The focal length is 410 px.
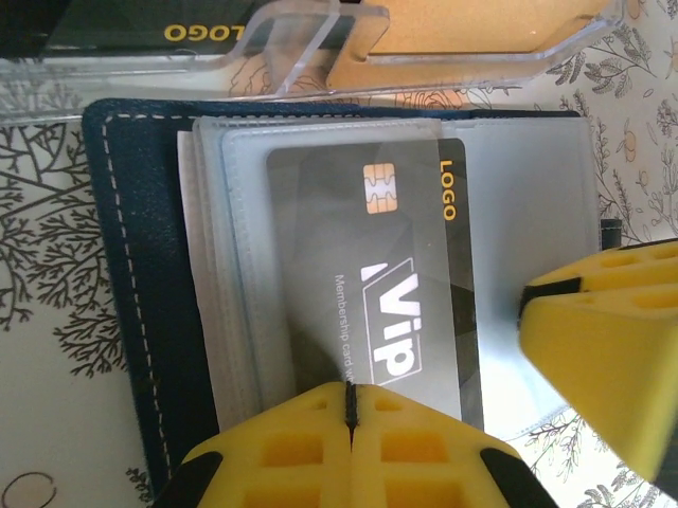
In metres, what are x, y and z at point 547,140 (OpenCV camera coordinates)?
(0.066, -0.037, 0.132)

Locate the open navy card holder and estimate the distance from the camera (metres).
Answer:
[128, 274], 0.075 metres

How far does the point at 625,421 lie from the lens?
84mm

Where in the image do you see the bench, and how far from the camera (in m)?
(42, 349), 0.072 m

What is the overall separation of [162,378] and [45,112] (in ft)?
0.172

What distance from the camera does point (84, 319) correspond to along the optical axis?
0.076 metres

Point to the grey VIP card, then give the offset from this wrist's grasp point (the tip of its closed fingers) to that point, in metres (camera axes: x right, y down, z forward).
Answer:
(350, 264), offset (0.000, -0.032, -0.002)

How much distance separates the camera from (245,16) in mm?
76

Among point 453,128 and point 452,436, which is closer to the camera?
point 452,436

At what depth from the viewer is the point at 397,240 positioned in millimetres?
98

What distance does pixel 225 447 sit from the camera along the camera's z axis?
0.065 meters

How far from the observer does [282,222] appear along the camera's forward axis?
0.273 ft

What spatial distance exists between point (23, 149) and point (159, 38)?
1.21 inches

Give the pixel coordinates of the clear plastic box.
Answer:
(478, 64)

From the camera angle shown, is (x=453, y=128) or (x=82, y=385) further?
(x=453, y=128)

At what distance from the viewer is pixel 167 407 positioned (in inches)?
3.14

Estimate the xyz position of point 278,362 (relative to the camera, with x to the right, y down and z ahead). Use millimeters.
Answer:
(-13, 22, 85)

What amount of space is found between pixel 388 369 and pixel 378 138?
0.054 meters

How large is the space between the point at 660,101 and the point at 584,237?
0.108 m

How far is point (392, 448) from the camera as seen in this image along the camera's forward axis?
7.1cm
